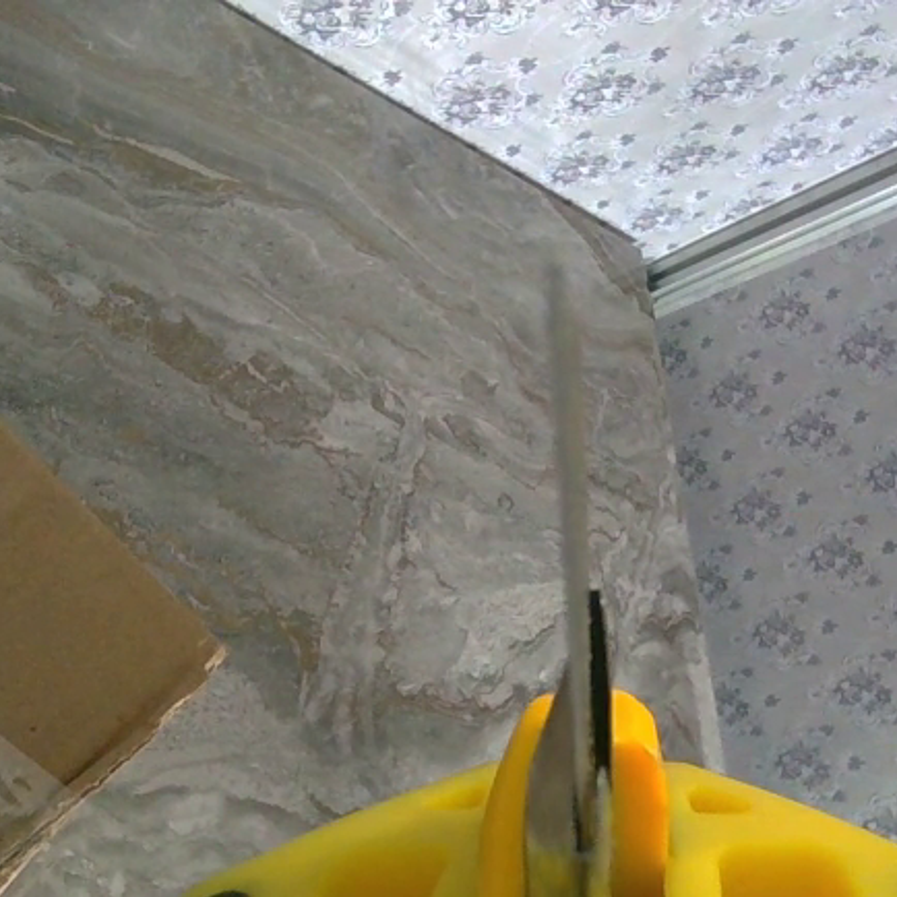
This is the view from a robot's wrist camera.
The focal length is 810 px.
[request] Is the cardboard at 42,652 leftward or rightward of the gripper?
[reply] left
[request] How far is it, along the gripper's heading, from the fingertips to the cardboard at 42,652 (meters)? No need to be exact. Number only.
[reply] 0.06
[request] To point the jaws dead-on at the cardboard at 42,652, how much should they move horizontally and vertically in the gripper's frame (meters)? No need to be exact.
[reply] 0.10 to the left, 0.02 down
